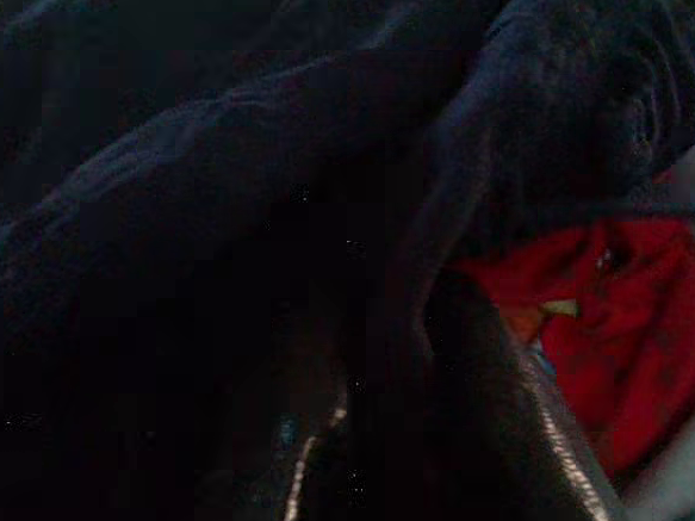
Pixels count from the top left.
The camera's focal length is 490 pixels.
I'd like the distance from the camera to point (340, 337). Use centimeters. 6.2
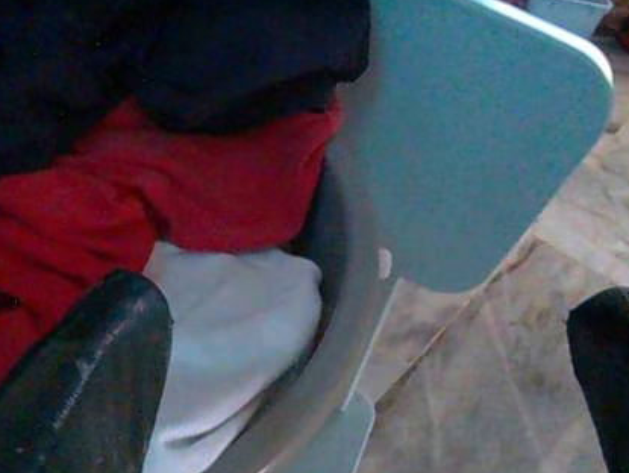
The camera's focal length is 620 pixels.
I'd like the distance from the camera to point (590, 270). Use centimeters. 117.4
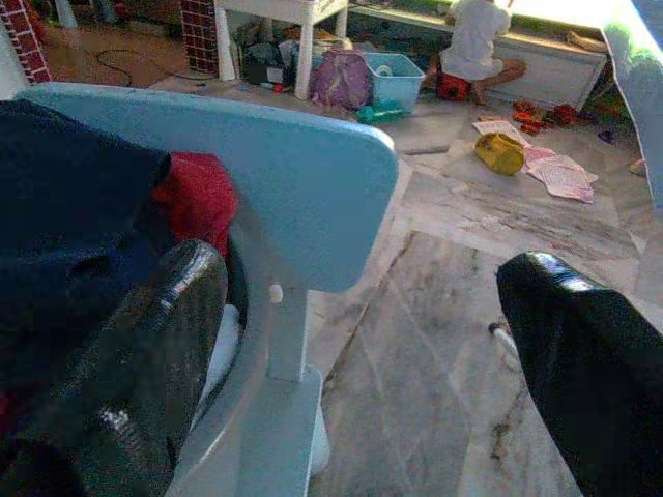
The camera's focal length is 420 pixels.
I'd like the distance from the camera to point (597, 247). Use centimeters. 128.3
